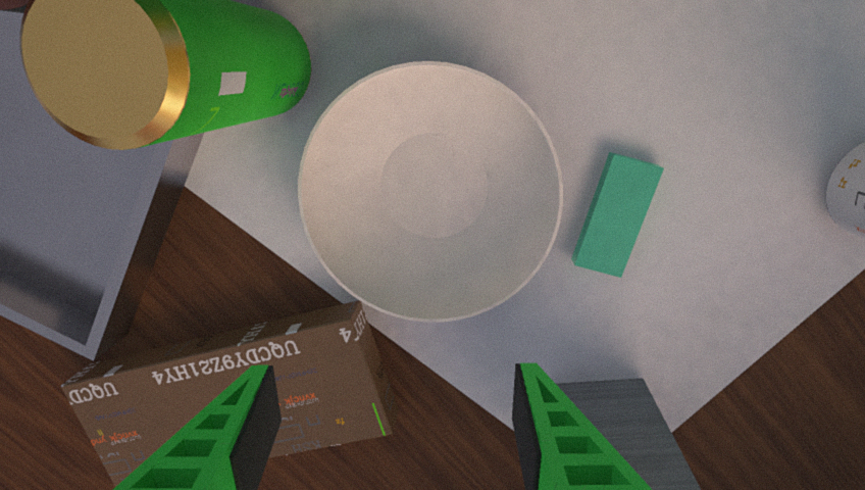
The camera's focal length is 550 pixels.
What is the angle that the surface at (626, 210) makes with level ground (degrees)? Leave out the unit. 0
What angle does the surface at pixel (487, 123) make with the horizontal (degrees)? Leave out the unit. 32
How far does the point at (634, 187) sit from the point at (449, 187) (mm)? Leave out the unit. 96
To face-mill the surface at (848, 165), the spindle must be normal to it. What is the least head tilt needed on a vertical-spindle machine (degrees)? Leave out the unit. 90
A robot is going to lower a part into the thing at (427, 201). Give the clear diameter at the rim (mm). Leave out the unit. 126
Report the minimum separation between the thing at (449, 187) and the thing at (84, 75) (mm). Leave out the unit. 19
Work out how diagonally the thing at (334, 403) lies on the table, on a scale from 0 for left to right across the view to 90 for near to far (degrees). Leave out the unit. 16
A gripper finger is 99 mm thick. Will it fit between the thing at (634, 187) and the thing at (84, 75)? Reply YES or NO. YES
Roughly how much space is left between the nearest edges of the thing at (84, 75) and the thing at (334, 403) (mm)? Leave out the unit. 114
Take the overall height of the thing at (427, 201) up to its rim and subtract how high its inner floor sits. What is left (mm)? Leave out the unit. 35
